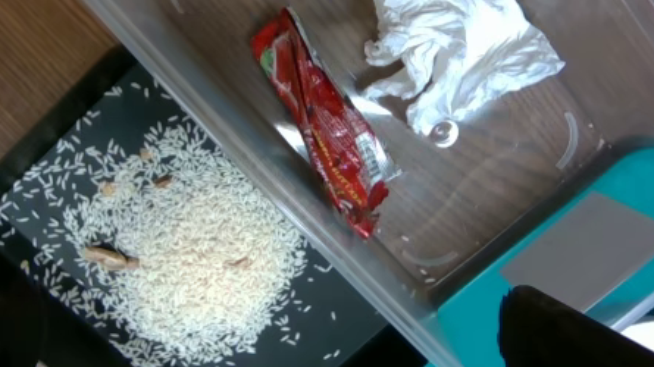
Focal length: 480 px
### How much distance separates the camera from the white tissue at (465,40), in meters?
0.25 m

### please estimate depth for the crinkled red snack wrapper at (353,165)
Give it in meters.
0.29 m

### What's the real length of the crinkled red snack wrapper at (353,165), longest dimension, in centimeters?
13 cm

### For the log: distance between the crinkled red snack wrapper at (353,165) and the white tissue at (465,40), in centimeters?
10 cm

